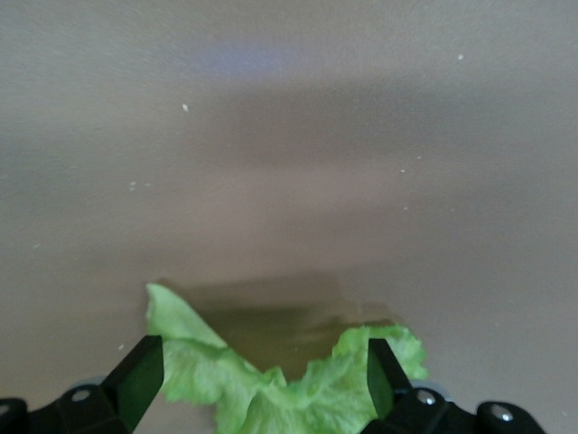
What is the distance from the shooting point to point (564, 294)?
0.633ft

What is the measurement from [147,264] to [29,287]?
0.180 ft

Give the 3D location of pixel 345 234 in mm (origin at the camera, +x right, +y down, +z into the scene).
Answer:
(26, 8, 167)

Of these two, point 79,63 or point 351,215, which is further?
point 351,215

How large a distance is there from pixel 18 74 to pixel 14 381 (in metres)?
0.148

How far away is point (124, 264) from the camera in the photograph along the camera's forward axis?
16.0 cm

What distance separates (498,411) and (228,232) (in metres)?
0.117

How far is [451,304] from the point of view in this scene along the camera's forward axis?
18.7 cm

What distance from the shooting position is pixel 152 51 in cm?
13.2

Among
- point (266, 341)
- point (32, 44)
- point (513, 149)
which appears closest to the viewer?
point (32, 44)

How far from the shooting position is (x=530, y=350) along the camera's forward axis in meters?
0.205

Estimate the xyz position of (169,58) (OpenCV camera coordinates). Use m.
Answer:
(-0.047, -0.062, 0.133)

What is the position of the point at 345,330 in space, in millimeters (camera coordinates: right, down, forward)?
(29, 59, 185)

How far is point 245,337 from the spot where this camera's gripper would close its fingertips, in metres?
0.021

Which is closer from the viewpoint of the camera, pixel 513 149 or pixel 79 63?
pixel 79 63

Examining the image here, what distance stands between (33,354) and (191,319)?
0.270 ft

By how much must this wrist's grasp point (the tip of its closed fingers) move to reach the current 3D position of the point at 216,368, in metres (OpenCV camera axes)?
(-0.027, 0.015, 0.010)

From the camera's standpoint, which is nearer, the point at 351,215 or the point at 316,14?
the point at 316,14

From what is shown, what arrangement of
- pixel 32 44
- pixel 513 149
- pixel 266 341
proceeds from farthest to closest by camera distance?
pixel 266 341 > pixel 513 149 > pixel 32 44

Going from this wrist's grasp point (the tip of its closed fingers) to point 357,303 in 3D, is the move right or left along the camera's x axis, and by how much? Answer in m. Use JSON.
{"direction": "right", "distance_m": 0.045}

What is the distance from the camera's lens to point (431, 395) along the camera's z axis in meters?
0.103

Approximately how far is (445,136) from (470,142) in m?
0.013

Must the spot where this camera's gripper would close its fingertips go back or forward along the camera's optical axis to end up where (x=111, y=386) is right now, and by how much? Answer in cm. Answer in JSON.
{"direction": "back", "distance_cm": 5.1}

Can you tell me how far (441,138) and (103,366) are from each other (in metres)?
0.199

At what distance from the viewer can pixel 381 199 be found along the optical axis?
162 mm

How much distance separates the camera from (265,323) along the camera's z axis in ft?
0.586

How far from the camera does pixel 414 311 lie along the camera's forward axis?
0.186m
